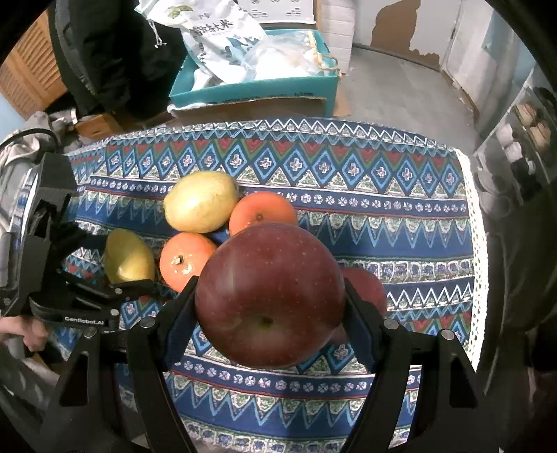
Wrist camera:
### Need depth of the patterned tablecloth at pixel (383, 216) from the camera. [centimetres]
22.5 centimetres

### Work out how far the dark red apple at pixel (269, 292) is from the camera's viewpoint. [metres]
0.076 metres

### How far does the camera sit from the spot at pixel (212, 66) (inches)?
14.7 inches

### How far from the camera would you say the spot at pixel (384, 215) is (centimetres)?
22.5 centimetres

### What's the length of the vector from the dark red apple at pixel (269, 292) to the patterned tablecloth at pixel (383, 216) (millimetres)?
202 millimetres

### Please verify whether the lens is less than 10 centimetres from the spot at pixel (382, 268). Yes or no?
no

